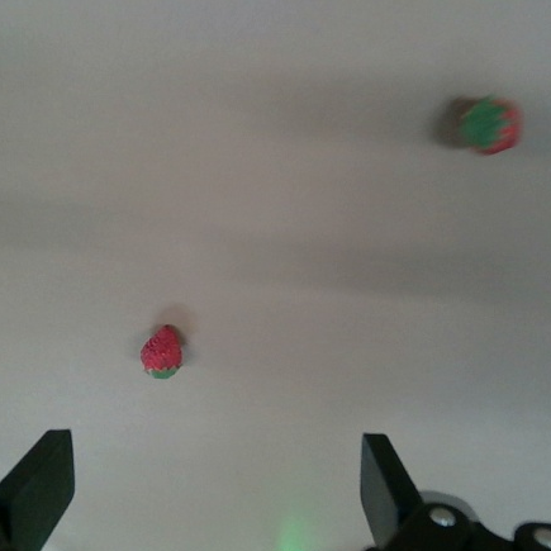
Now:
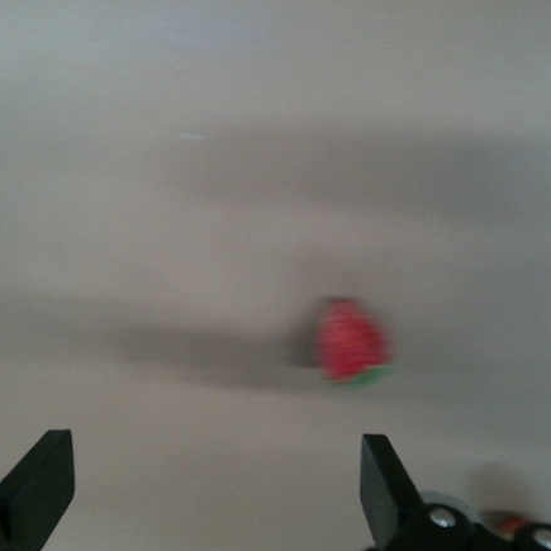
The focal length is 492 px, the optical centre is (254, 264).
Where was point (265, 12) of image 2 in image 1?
out of view
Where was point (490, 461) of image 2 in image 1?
[459, 35]
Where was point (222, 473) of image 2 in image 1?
[212, 48]
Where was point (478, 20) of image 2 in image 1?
out of view
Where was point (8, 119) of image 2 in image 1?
out of view
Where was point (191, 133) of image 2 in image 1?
out of view
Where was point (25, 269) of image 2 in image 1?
out of view
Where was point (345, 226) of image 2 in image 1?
out of view
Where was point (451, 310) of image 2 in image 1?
out of view
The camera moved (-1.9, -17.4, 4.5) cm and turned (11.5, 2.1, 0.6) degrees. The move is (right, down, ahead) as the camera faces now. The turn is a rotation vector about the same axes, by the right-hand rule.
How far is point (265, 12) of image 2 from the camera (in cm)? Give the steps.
Same point in image 1: out of view, so can't triangulate
Depth ≈ 18.6 cm
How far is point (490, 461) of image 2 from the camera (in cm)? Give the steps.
Same point in image 1: (459, 35)
Lens distortion: small
With the camera's turn undone = (459, 35) rotated by (-11.5, -2.1, -0.6) degrees = (423, 147)
Disparity in y = 147 − 461 = -314 px
Pixels from centre = 147 − 264 = -117 px
Depth = (focal length × move down − pixels from centre × move ahead) ÷ disparity = (492 × (-17.4) − (-117) × 4.5) ÷ (-314) = (-8560.8 − (-526.5)) ÷ (-314) = -8034.3 ÷ (-314) = 25.6 cm
